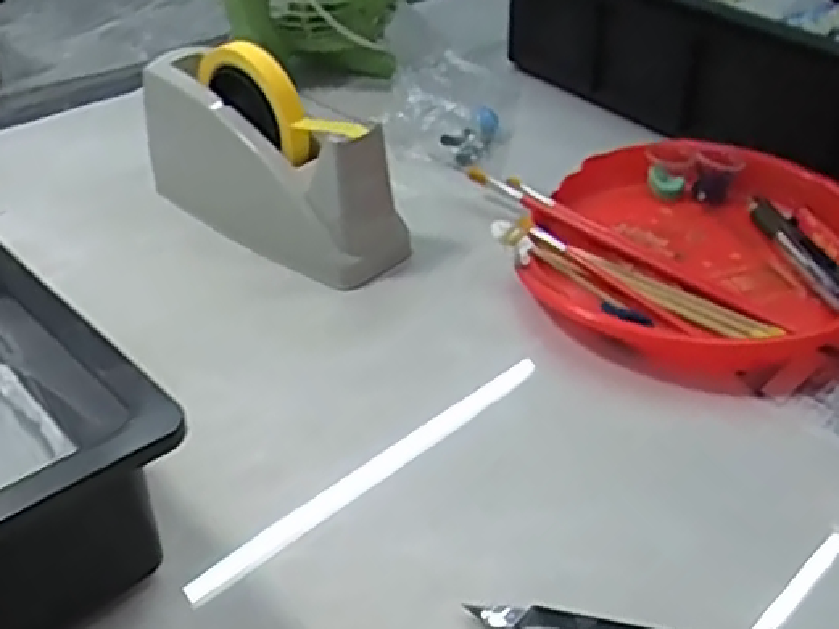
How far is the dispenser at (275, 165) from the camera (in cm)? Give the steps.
Opposite edges: (142, 77), (410, 254)
Real size ≈ 22.5 cm
Size in the image = √((410 − 142)² + (254 − 77)²) = 321 px
Focal length ≈ 920 px
Distance = focal length × real size / size in the image = 920 × 22.5 / 321 = 64.5 cm
